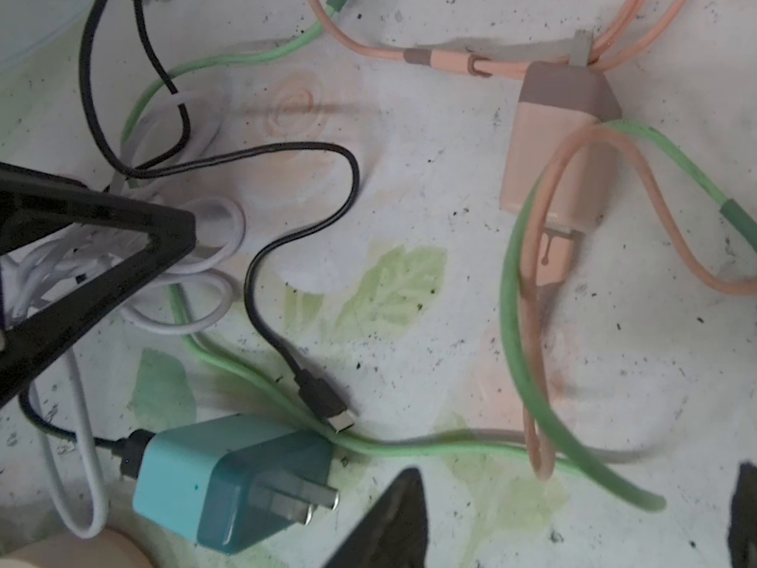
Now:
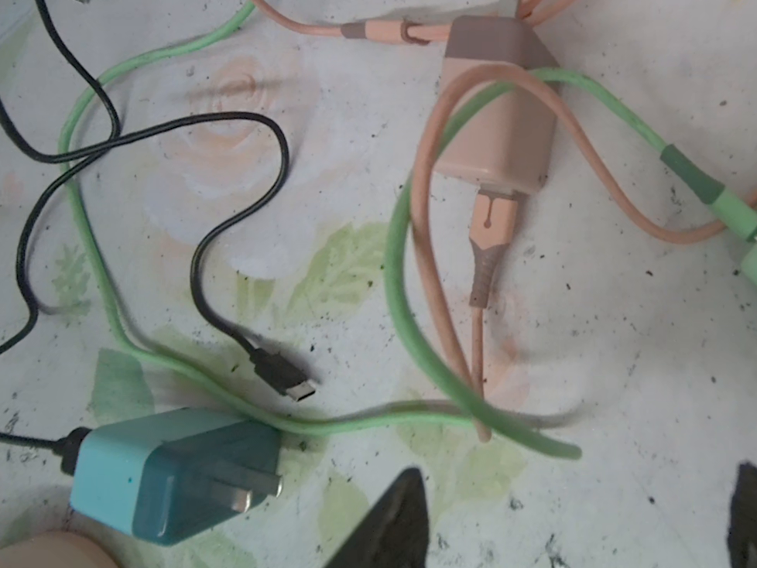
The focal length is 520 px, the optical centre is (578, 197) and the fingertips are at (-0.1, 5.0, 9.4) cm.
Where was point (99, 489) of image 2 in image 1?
[164, 493]
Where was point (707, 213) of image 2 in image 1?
out of view
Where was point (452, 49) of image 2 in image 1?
[527, 93]
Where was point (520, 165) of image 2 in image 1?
[585, 209]
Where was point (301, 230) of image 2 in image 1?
[352, 248]
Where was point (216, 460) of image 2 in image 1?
[278, 471]
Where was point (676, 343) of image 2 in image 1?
[724, 392]
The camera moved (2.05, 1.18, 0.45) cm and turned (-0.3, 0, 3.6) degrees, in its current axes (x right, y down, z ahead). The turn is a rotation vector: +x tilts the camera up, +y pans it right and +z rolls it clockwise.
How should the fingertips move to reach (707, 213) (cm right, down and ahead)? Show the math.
In image 1: out of view, so can't triangulate
Estimated depth ≈ 17.1 cm
Right of the camera = (x - centre x) · depth / focal length = (707 - 578) · 17.1 / 520 = 4.2 cm
Down from the camera = (y - centre y) · depth / focal length = (213 - 197) · 17.1 / 520 = 0.5 cm
From the fingertips = (right, down, depth) - fingertips = (4.2, 0.5, 17.1) - (-0.1, 5.0, 9.4) = (4.3, -4.5, 7.7) cm
Between the fingers? no
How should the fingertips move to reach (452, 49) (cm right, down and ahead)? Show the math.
In image 1: (527, 93)
Lens distortion: small
Without the rotation = (527, 93) rotated by (0.3, 0, -3.6) degrees = (520, 94)
Shift in x = 520 - 452 = 68 px
Pixels from centre = 520 - 578 = -58 px
Depth = (focal length · move right - pixels from centre · move ahead) / shift = (520 · 2.05 - (-58) · 0.45) / 68 = (1066 - (-26.1)) / 68 = 1092.1 / 68 = 16.1 cm
Right of the camera ≈ -3.9 cm
Down from the camera ≈ -4.3 cm
From the fingertips = (right, down, depth) - fingertips = (-3.9, -4.3, 16.1) - (-0.1, 5.0, 9.4) = (-3.8, -9.3, 6.7) cm
Between the fingers? no
